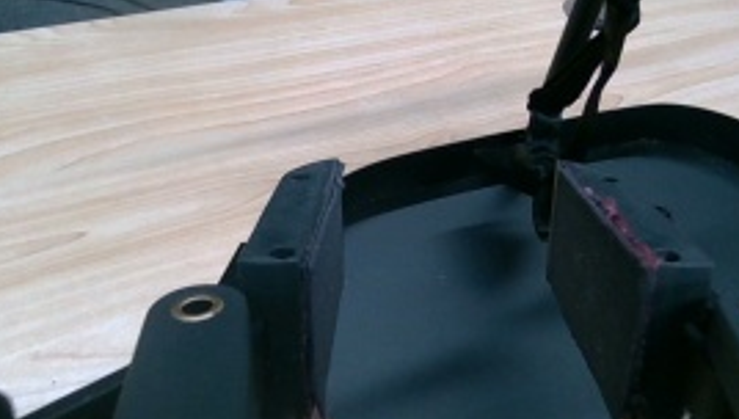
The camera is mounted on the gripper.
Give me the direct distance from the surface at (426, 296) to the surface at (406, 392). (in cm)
That's roughly 4.7 centimetres.
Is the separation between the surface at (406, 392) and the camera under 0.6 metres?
Yes.
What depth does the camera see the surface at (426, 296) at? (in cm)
Roughly 28.1 centimetres.
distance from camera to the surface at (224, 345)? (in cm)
Looks like 6.3 centimetres.
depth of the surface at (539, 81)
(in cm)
38.8 centimetres or so.
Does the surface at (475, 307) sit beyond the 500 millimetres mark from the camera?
No.
